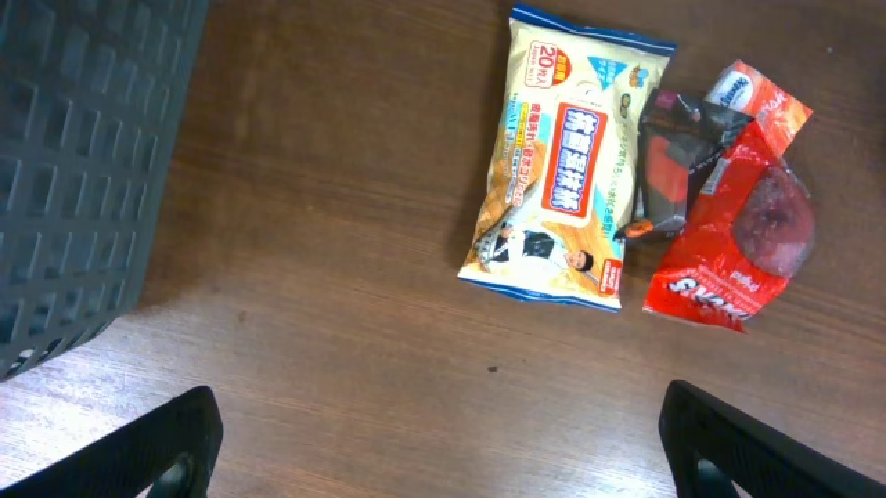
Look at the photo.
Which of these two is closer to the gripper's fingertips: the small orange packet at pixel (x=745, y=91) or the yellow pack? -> the yellow pack
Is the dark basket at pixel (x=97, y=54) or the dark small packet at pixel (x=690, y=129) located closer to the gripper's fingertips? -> the dark basket
